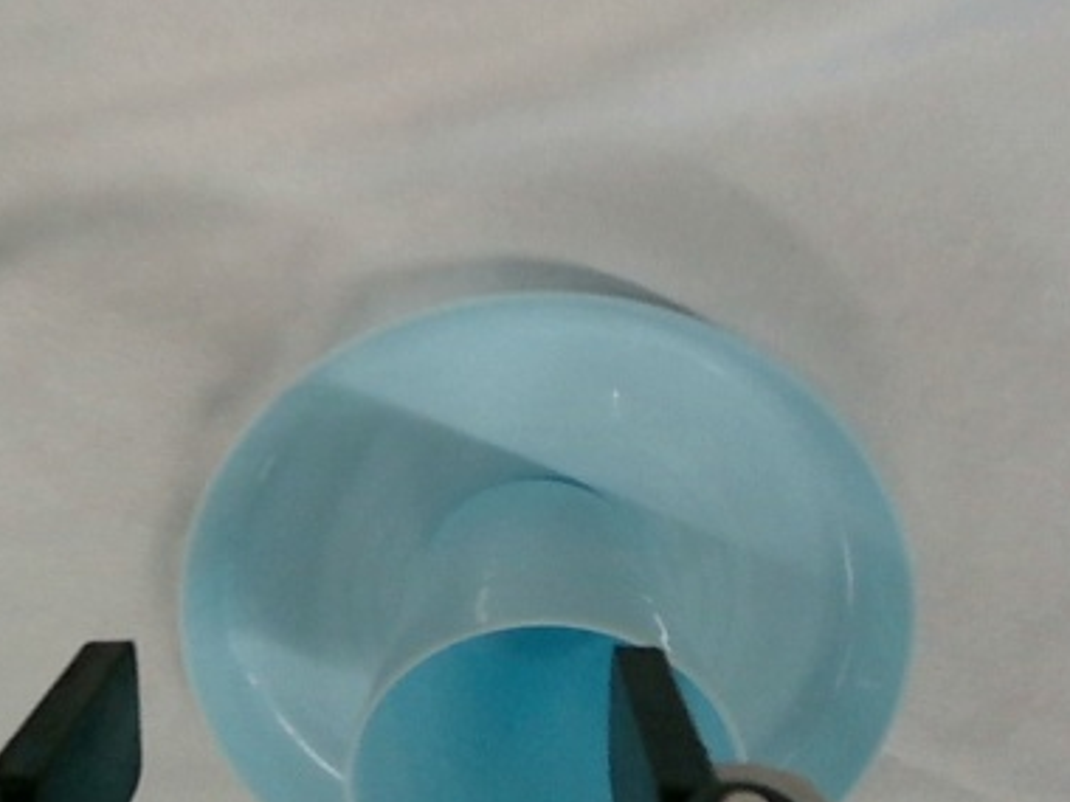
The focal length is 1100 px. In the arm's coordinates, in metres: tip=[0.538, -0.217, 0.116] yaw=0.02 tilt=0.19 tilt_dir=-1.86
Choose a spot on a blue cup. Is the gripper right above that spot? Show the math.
Blue cup: at (508, 488)
Going straight down, the gripper lands at: (424, 448)
Gap right in the picture ≈ 0.021 m
Gap up in the picture ≈ -0.010 m
Picture right, in the arm's axes = (cos(yaw), sin(yaw)) = (cos(0.02), sin(0.02)) = (1.000, 0.020)
Picture up, in the arm's axes = (-sin(yaw), cos(yaw)) = (-0.020, 1.000)
Move = gap right × picture right + gap up × picture up = 0.021 × (1.000, 0.020) + (-0.010) × (-0.020, 1.000) = (0.021, -0.010) m
Target = tip + move = (0.538, -0.217) + (0.021, -0.010) = (0.559, -0.227) m
Length of the move = √(0.021² + (-0.010)²) = 0.023 m
Lined up (within 0.02 m)? 0.023 ≥ 0.02, so no
